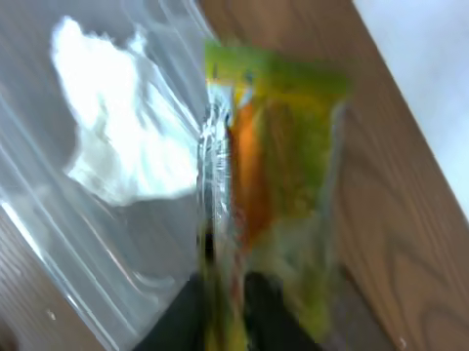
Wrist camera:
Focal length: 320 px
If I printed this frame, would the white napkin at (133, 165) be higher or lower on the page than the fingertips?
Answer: higher
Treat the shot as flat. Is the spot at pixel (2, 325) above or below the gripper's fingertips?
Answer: below
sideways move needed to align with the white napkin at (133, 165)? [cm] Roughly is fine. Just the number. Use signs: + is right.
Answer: -7
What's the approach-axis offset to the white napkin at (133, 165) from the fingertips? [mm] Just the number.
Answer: 146
